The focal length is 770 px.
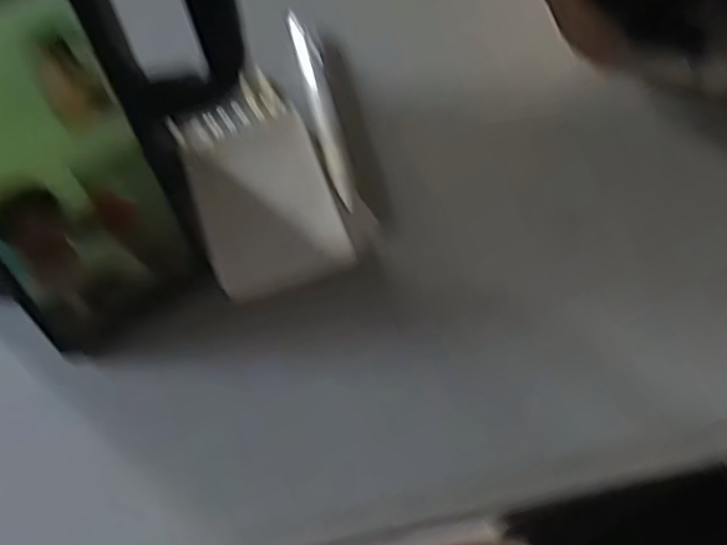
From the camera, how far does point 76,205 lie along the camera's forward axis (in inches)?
12.42

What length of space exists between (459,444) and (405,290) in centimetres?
8.3

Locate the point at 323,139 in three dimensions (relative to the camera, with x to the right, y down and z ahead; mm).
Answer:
(-22, -73, 422)

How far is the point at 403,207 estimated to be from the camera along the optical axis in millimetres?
407

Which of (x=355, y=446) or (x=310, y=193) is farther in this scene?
(x=310, y=193)

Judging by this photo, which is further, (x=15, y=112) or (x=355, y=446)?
(x=355, y=446)

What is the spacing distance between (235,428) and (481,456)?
10.9cm

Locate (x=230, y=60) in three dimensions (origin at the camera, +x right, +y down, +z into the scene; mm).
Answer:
(-62, -100, 361)

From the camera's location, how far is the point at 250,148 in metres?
0.418

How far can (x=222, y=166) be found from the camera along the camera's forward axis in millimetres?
410

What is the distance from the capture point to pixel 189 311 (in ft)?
1.198

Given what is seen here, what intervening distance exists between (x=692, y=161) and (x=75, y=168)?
313mm

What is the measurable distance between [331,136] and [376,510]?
0.203m

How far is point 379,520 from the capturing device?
32.7cm

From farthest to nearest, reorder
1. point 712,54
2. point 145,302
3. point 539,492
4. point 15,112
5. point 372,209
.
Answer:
point 712,54 > point 372,209 > point 145,302 > point 539,492 > point 15,112

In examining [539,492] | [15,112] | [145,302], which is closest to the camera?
[15,112]

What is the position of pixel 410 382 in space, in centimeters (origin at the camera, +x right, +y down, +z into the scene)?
(2.1, 5.0, 34.7)

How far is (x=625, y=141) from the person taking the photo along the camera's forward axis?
0.428m

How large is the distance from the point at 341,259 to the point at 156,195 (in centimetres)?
9.6

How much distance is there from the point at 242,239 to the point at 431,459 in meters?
0.143

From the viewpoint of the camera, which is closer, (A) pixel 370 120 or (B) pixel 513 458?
(B) pixel 513 458

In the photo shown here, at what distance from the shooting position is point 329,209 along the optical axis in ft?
1.305

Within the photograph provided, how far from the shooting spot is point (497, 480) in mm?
329
